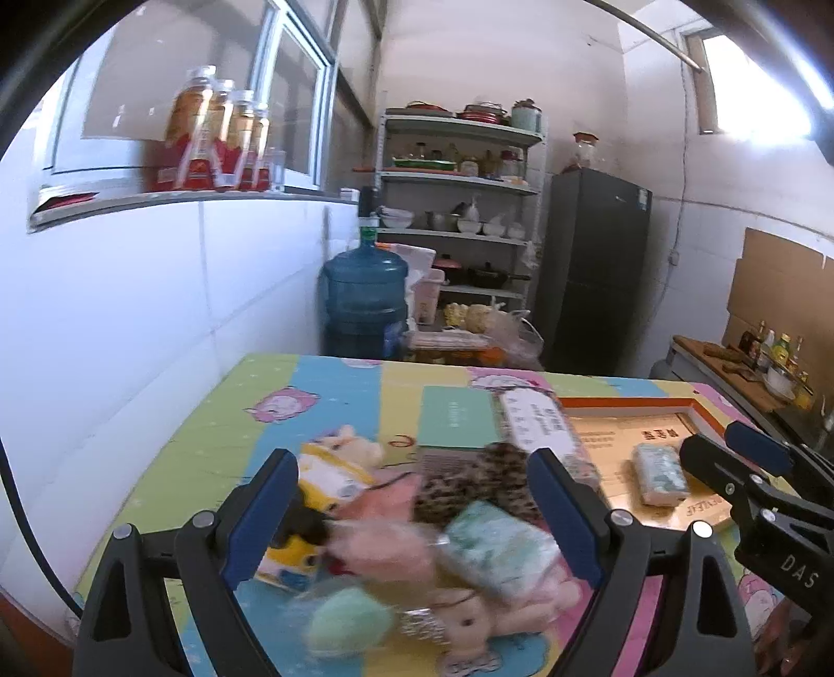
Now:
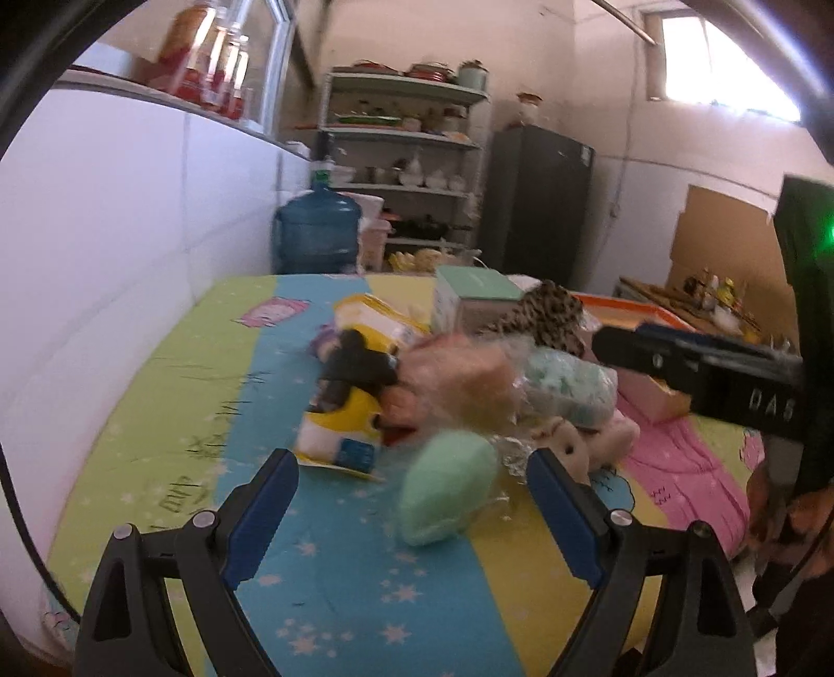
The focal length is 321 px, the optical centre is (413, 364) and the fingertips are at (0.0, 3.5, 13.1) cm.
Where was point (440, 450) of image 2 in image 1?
[338, 605]
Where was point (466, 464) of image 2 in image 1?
[356, 620]
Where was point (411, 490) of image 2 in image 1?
[315, 624]
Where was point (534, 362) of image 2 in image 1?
[470, 530]
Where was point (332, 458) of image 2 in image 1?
[275, 578]
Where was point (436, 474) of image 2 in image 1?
[332, 620]
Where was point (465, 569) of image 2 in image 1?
out of view
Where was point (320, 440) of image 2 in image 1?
[266, 565]
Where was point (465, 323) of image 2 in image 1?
[426, 466]
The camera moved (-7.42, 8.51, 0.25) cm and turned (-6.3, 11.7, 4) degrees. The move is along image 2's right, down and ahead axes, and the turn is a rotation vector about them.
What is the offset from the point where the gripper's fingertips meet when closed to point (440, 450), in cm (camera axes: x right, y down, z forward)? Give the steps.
Same point in image 1: (338, 605)
Lens distortion: too large to triangulate
Estimated depth ≈ 13.9 cm
Right of the camera ≈ 1.2 cm
Down from the camera ≈ 3.9 cm
From the fingertips = (right, down, depth) − fingertips = (1.2, 3.9, 13.9) − (0.0, 3.5, 13.1) = (1.2, 0.4, 0.8) cm
Between the fingers? maybe
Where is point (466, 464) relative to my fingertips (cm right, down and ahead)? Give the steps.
Same point in image 1: (356, 620)
Lens distortion: too large to triangulate
Estimated depth ≈ 13.6 cm
Right of the camera ≈ 2.3 cm
Down from the camera ≈ 4.5 cm
From the fingertips = (right, down, depth) − fingertips = (2.3, 4.5, 13.6) − (0.0, 3.5, 13.1) = (2.3, 1.0, 0.5) cm
Between the fingers? maybe
